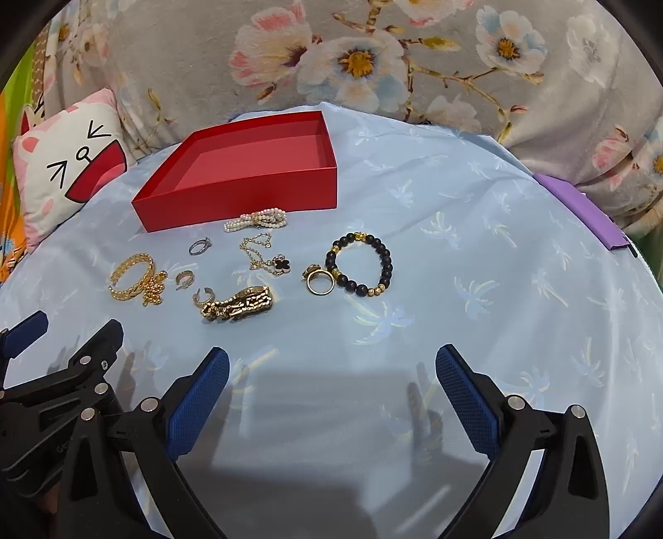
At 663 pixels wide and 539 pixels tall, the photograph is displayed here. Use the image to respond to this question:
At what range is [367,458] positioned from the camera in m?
0.104

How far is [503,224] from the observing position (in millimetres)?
260

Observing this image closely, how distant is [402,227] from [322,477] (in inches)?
8.67

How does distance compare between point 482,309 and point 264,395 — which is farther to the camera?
point 482,309

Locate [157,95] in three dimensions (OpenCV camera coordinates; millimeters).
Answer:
(-418, -437, 382)

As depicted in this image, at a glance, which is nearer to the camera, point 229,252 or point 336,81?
point 229,252

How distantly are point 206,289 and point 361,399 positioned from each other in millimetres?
142

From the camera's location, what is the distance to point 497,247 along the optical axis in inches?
8.89

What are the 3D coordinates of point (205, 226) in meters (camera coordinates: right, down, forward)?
(-0.142, -0.058, 0.257)

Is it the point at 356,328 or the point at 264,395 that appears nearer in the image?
the point at 264,395

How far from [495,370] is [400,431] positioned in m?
0.076

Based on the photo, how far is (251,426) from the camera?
0.116 metres

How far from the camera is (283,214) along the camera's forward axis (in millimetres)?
244

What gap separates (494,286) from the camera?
0.614 ft

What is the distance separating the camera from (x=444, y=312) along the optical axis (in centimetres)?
17.0

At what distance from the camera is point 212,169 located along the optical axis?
1.152 feet

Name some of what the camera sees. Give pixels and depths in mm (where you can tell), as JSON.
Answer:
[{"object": "black clover", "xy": [281, 264], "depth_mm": 206}, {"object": "pearl bracelet", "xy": [257, 220]}, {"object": "silver ring", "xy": [200, 246]}, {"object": "gold ring", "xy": [320, 282]}, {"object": "gold watch band", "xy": [240, 307]}, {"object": "purple strip", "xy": [580, 207]}]

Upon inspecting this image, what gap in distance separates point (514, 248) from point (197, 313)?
0.307m
